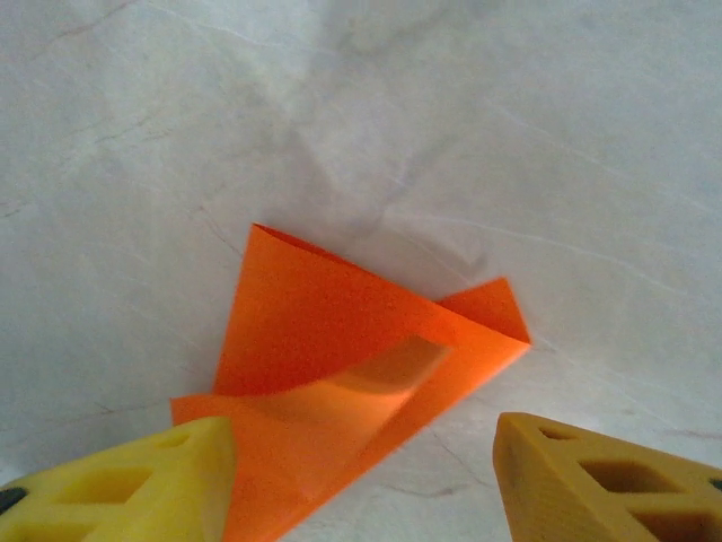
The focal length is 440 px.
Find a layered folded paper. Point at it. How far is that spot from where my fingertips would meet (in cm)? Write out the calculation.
Where the fingertips would meet: pixel (363, 439), depth ≈ 9.3 cm
Layered folded paper: pixel (327, 328), depth ≈ 12.6 cm
Forward = object depth - fingertip depth = 12.6 - 9.3 = 3.3 cm
Right of the fingertips ≈ -0.9 cm
Down from the fingertips ≈ -1.9 cm
Straight-line distance = √(forward² + right² + down²) = √(3.3² + (-0.9)² + (-1.9)²) = 3.9 cm
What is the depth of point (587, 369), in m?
0.11
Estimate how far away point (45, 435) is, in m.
0.18
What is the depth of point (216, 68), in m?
0.12
